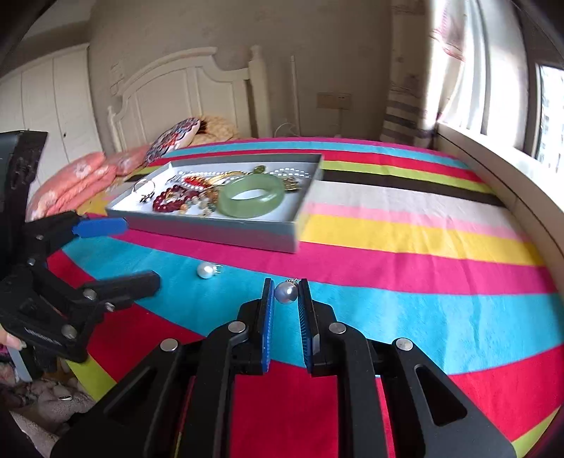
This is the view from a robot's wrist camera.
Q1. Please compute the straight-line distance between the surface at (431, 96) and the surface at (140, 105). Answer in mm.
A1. 1776 millimeters

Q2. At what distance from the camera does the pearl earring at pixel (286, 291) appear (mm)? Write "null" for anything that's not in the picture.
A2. Maybe 114 millimeters.

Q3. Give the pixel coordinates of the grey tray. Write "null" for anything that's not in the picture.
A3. (211, 230)

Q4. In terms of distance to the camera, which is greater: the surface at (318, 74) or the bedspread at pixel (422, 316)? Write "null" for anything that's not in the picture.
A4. The surface at (318, 74) is further.

